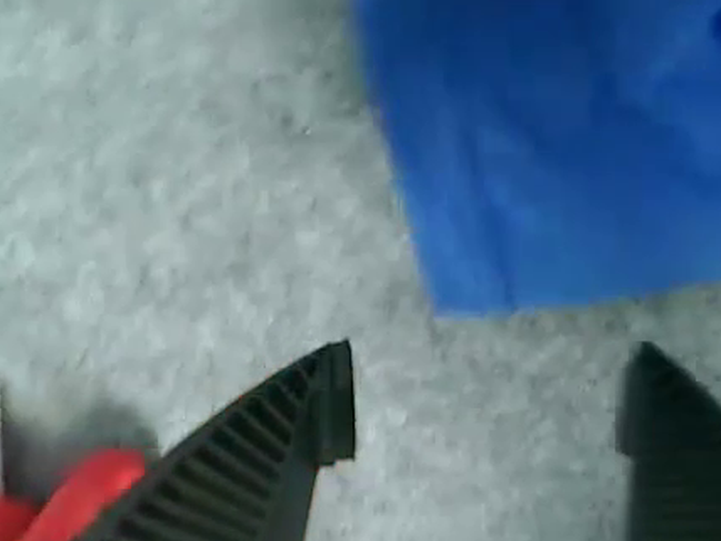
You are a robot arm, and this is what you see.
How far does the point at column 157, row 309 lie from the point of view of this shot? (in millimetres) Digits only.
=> 204
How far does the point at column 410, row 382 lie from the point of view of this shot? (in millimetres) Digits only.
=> 202
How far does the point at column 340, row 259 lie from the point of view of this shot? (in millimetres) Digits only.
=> 196
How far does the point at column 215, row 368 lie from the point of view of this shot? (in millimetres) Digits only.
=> 206
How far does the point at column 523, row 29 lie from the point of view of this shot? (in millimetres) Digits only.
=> 177
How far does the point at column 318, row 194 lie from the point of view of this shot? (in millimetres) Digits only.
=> 192
